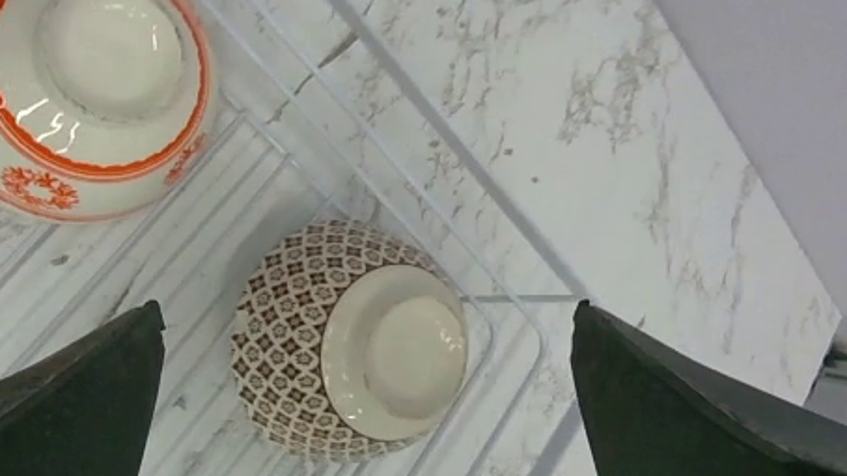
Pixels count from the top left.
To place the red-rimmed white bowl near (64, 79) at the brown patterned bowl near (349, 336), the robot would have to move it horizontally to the right in the image.
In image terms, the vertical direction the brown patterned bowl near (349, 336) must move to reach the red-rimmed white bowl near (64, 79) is up.
